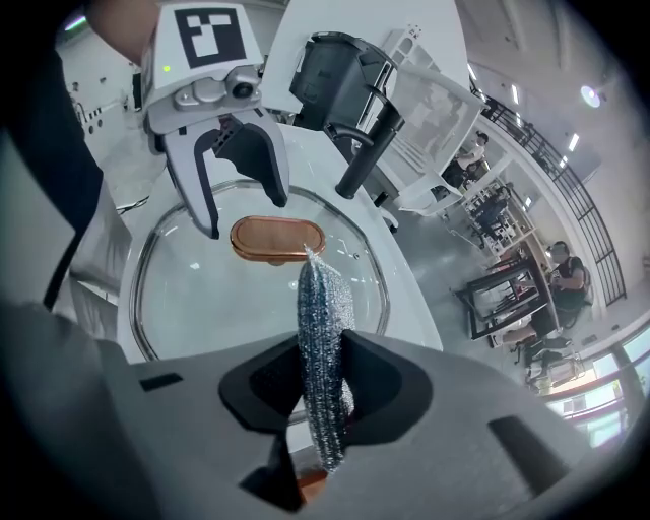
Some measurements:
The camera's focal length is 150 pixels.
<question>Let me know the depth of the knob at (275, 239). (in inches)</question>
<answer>The camera is 4.4 inches from the knob at (275, 239).</answer>
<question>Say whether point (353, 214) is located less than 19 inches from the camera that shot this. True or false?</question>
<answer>true</answer>
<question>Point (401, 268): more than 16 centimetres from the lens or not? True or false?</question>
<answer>true</answer>
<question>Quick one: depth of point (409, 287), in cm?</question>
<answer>It's 23.7 centimetres away.</answer>
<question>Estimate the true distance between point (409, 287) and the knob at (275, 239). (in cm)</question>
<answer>The distance is about 22.9 centimetres.</answer>
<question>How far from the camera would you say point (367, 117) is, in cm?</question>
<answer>Around 102.7 centimetres.</answer>
